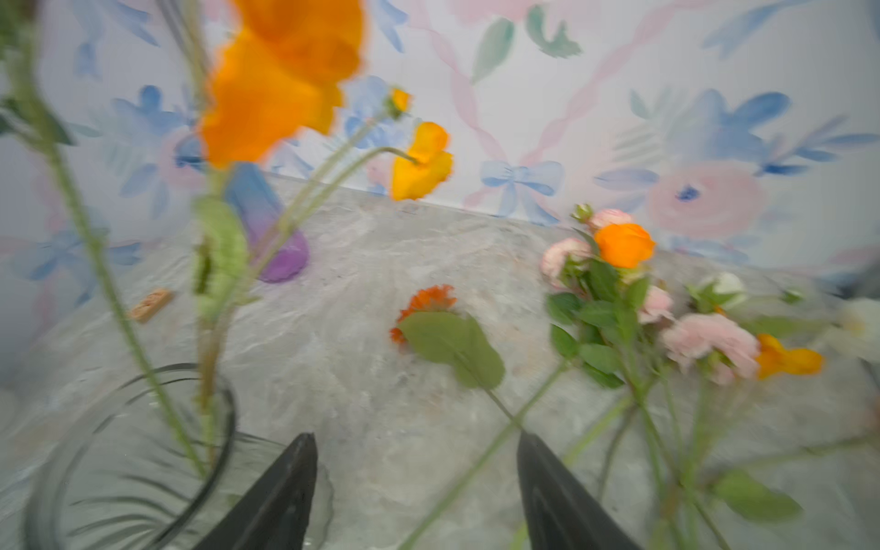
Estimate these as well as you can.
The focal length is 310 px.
### Looking down the gripper's axis, how far ahead of the tips is the green stem @ <508, 430>?
A) 46 mm
B) 188 mm
C) 379 mm
D) 94 mm
B

### Give the lateral move that would center the gripper on the green stem @ <508, 430>.
A) 103 mm to the right
B) 103 mm to the left
A

